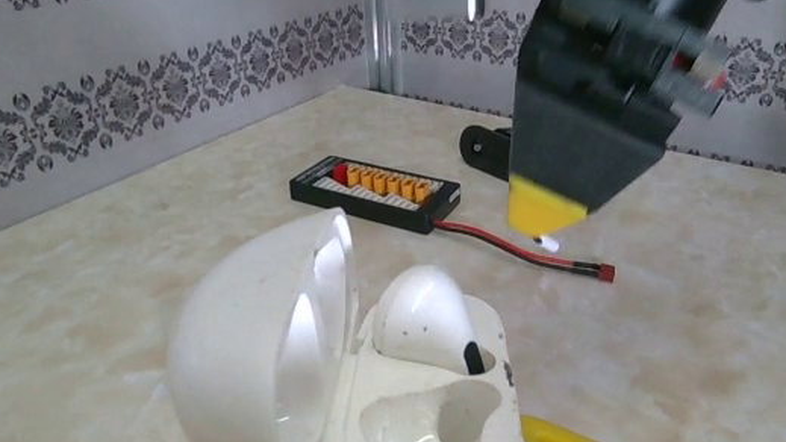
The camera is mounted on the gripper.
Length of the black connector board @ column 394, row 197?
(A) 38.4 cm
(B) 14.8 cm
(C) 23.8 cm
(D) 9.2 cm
B
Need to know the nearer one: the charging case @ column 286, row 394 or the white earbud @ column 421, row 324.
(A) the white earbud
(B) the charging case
B
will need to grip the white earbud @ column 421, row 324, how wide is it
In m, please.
0.013 m
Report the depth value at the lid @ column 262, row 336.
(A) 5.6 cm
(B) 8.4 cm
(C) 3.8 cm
A
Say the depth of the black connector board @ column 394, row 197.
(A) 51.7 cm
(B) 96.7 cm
A
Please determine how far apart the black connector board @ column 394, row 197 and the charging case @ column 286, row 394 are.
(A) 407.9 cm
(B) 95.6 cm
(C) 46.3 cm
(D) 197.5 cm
C
